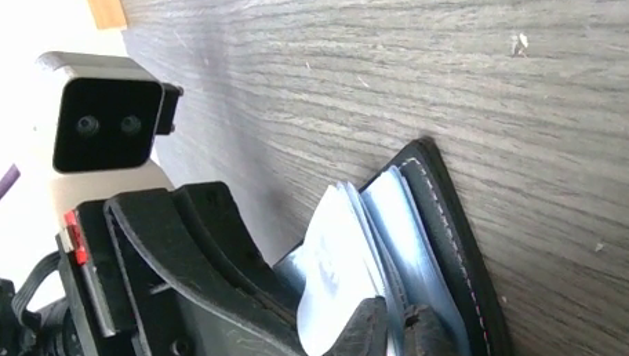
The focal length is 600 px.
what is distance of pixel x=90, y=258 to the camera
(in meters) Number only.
0.230
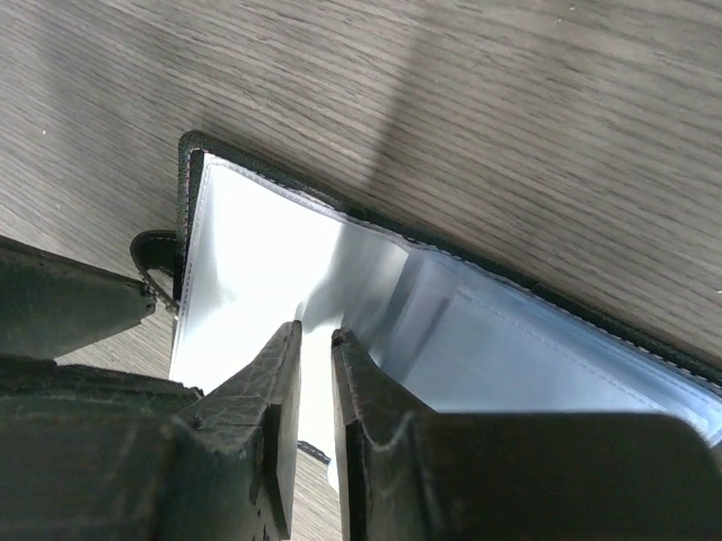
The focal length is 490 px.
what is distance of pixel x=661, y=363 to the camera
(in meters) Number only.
0.109
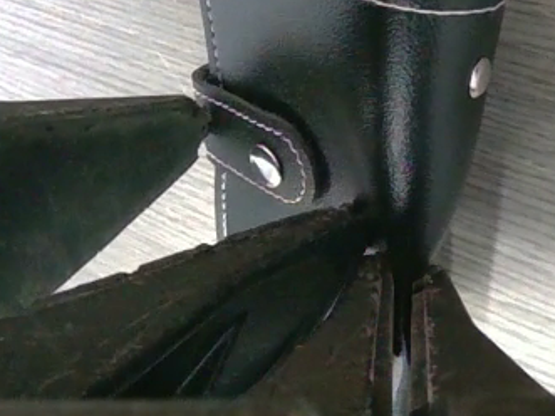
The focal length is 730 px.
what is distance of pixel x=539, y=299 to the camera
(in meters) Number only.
0.160
